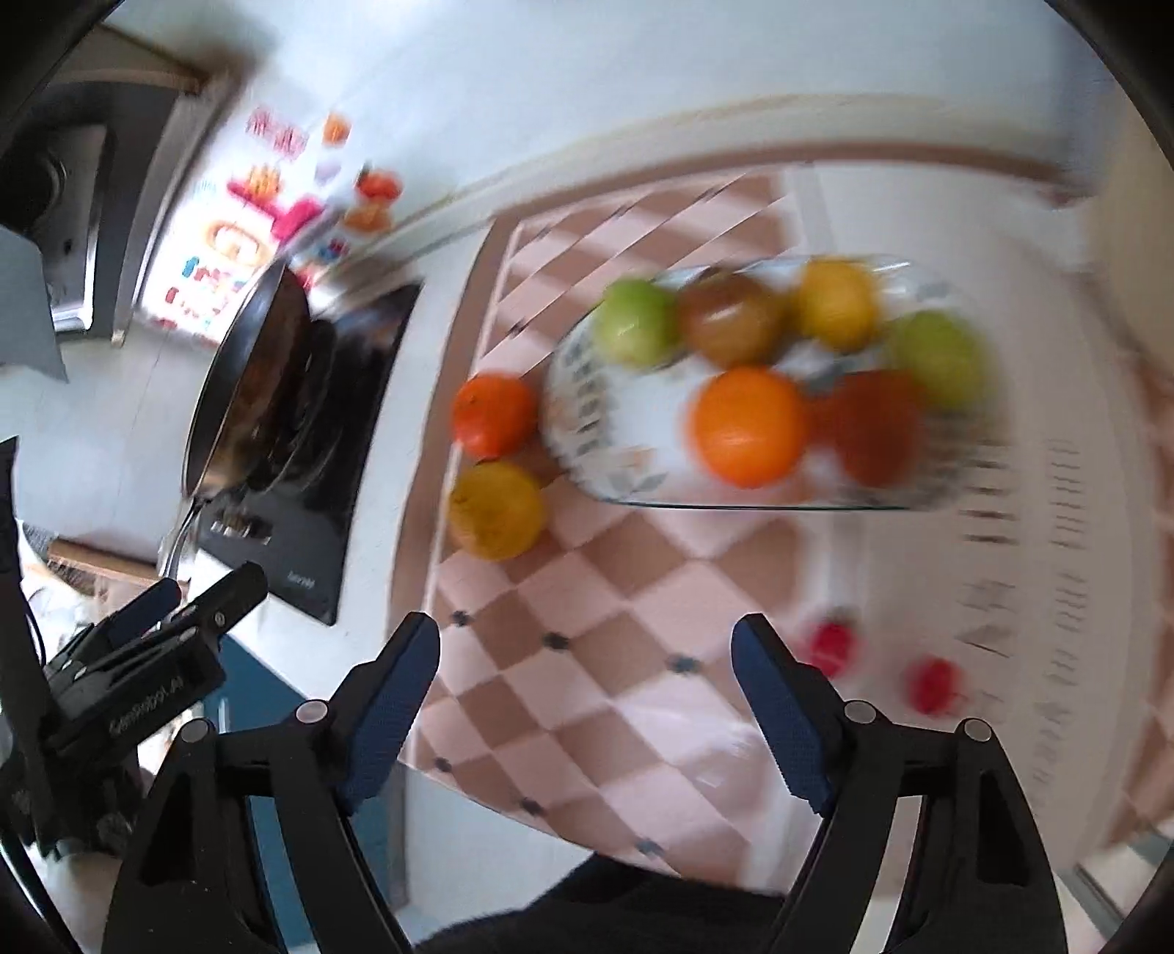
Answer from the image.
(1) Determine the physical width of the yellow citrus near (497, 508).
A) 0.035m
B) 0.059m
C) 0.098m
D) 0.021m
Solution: B
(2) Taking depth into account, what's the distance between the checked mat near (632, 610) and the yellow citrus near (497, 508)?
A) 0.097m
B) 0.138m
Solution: A
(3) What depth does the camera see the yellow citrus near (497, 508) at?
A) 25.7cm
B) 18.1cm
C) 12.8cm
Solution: A
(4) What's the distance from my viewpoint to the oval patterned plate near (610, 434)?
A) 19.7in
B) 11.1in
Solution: B
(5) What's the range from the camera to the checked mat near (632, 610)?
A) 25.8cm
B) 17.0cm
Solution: A
